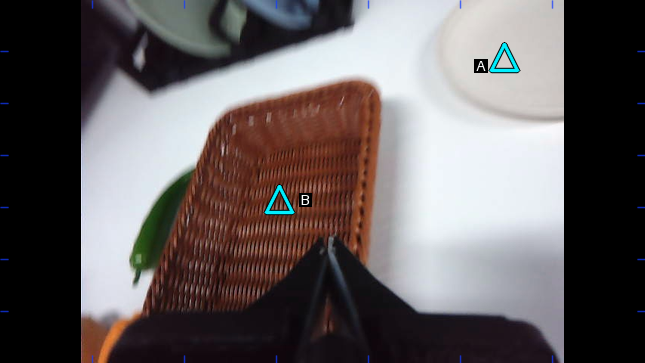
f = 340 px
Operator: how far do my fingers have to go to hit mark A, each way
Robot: 163 millimetres to the right, 64 millimetres up, 235 millimetres forward
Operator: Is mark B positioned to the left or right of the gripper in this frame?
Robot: left
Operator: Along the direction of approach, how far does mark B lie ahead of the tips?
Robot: 213 millimetres
